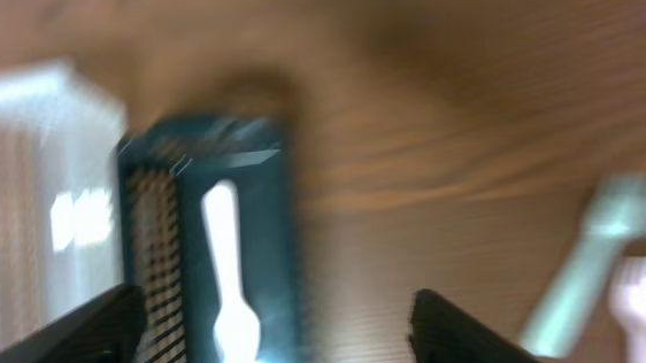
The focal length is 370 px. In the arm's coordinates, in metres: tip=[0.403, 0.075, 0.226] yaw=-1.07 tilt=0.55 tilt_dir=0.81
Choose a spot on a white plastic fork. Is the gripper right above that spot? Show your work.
White plastic fork: at (621, 311)
Where the gripper would land: (325, 243)
Error right in the picture: about 0.224 m
Error up in the picture: about -0.047 m
Picture right, in the arm's axes = (cos(yaw), sin(yaw)) = (cos(-1.07), sin(-1.07)) = (0.480, -0.877)
Picture up, in the arm's axes = (-sin(yaw), cos(yaw)) = (0.877, 0.480)
Move = error right * picture right + error up * picture up = 0.224 * (0.480, -0.877) + (-0.047) * (0.877, 0.480) = (0.066, -0.219) m
New position = tip + move = (0.403, 0.075) + (0.066, -0.219) = (0.469, -0.144) m
Length of the move = sqrt(0.066^2 + (-0.219)^2) = 0.229 m
Lined up (within 0.02 m)? 0.229 >= 0.02, so no
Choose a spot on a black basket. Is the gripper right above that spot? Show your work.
Black basket: at (202, 149)
Where the gripper would land: (325, 243)
Error right in the picture: about -0.100 m
Error up in the picture: about 0.080 m
Picture right, in the arm's axes = (cos(yaw), sin(yaw)) = (cos(-1.07), sin(-1.07)) = (0.480, -0.877)
Picture up, in the arm's axes = (-sin(yaw), cos(yaw)) = (0.877, 0.480)
Move = error right * picture right + error up * picture up = -0.100 * (0.480, -0.877) + 0.080 * (0.877, 0.480) = (0.022, 0.126) m
New position = tip + move = (0.403, 0.075) + (0.022, 0.126) = (0.425, 0.201) m
Length of the move = sqrt(0.022^2 + 0.126^2) = 0.128 m
Lined up (within 0.02 m)? 0.128 >= 0.02, so no
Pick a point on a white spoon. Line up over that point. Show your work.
White spoon: at (238, 323)
Where the gripper would land: (325, 243)
Error right in the picture: about -0.077 m
Error up in the picture: about -0.072 m
Picture right, in the arm's axes = (cos(yaw), sin(yaw)) = (cos(-1.07), sin(-1.07)) = (0.480, -0.877)
Picture up, in the arm's axes = (-sin(yaw), cos(yaw)) = (0.877, 0.480)
Move = error right * picture right + error up * picture up = -0.077 * (0.480, -0.877) + (-0.072) * (0.877, 0.480) = (-0.100, 0.033) m
New position = tip + move = (0.403, 0.075) + (-0.100, 0.033) = (0.303, 0.108) m
Length of the move = sqrt((-0.100)^2 + 0.033^2) = 0.105 m
Lined up before the move (within 0.02 m)? 0.105 >= 0.02, so no
